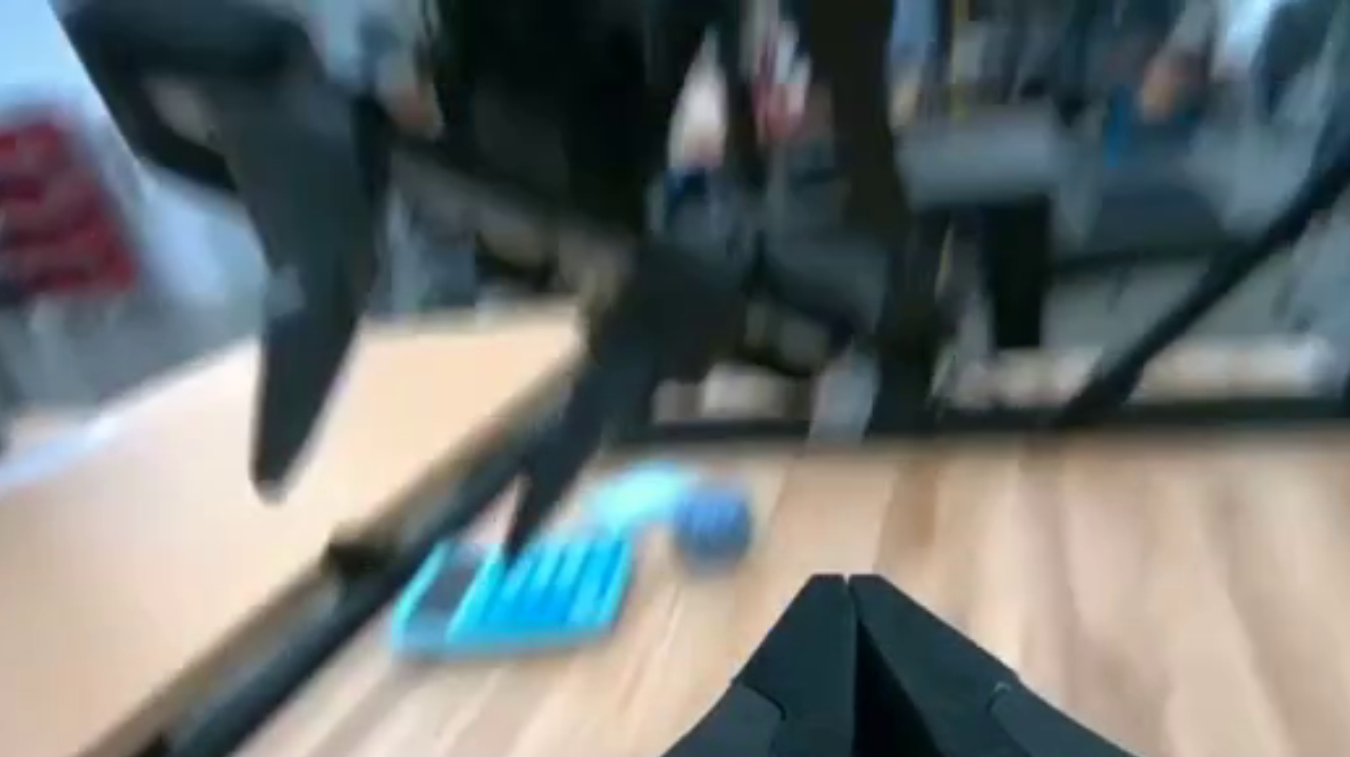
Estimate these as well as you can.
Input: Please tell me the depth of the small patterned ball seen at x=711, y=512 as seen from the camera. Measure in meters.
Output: 0.60
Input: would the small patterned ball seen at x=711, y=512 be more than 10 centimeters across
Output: No.
